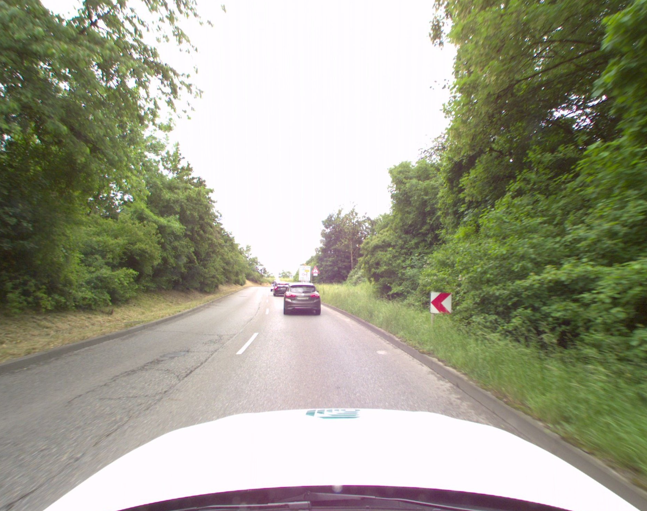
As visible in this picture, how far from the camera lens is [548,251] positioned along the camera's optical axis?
5.47 m

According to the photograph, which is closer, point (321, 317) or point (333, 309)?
point (321, 317)

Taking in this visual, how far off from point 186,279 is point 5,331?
1653cm

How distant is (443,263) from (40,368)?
9.65m

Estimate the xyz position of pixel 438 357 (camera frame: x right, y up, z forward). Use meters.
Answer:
(2.08, -1.83, 5.90)

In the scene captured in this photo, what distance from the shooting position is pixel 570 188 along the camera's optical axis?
5383mm

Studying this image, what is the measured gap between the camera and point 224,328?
1081cm

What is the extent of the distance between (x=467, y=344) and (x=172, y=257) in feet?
57.3

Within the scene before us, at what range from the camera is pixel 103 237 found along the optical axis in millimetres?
14125

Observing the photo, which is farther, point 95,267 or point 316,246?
point 316,246

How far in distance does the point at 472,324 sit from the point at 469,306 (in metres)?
0.63

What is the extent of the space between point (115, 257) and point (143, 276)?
11.5 feet

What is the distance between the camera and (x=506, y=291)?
532 centimetres

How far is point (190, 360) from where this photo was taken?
6373 millimetres

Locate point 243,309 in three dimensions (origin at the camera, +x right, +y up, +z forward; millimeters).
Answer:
(-4344, -2936, 18008)

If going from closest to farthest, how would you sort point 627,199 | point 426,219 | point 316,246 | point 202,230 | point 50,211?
point 627,199
point 50,211
point 426,219
point 202,230
point 316,246

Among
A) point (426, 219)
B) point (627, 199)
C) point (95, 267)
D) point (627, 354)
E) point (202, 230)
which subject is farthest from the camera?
point (202, 230)

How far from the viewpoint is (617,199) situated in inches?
172

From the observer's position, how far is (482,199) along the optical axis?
10.1 meters

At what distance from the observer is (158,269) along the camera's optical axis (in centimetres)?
1839

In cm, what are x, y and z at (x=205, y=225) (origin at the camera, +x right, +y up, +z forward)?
(-757, 183, 2174)

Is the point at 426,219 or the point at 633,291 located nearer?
the point at 633,291

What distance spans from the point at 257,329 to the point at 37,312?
6.15 meters
